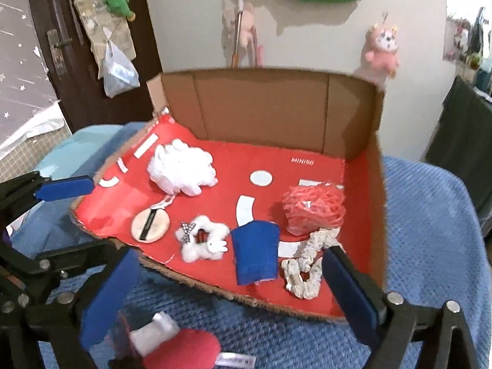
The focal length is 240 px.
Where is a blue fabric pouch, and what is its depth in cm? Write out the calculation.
Position in the image: (255, 241)
Opposite edges: (234, 254), (277, 248)
Size in pixels = sqrt((277 - 234)**2 + (254 - 248)**2) = 43 px
Real size ~ 4.6 cm
Distance from the camera = focal length * real size / size in pixels = 240 * 4.6 / 43 = 25.7 cm
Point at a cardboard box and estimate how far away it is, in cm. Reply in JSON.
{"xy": [324, 113], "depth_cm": 31.3}
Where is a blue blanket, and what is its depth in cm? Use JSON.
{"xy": [309, 363], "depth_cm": 15.8}
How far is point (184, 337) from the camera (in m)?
0.17
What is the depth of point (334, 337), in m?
0.17
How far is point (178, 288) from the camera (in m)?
0.23
